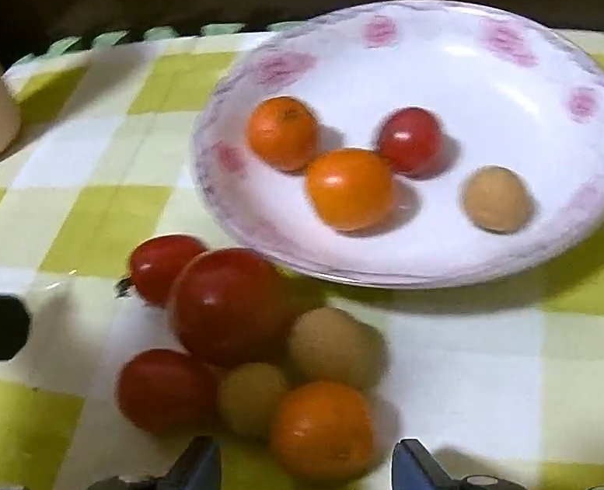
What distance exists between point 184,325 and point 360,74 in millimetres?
162

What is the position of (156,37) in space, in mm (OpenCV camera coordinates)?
(-97, -143, 368)

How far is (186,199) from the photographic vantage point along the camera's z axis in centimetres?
26.4

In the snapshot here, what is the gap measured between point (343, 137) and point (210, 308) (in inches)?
4.52

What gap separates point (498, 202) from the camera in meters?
0.20

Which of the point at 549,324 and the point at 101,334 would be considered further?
the point at 101,334

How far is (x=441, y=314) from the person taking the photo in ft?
0.66

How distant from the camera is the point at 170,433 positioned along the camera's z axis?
7.22 inches

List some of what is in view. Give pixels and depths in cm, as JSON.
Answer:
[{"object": "plate", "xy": [532, 50], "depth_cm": 25.1}, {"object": "loose orange", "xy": [322, 430], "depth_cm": 15.7}]

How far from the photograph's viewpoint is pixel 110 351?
0.714ft

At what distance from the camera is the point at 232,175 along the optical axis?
0.24 meters

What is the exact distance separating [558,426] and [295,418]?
85 millimetres

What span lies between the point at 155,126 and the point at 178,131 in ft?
0.06

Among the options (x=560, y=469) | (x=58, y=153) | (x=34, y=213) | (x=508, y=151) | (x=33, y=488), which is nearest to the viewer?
(x=560, y=469)

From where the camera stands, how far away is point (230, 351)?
0.18m

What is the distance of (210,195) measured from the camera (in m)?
0.21

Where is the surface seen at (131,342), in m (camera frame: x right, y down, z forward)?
(-0.067, 0.037, 0.219)
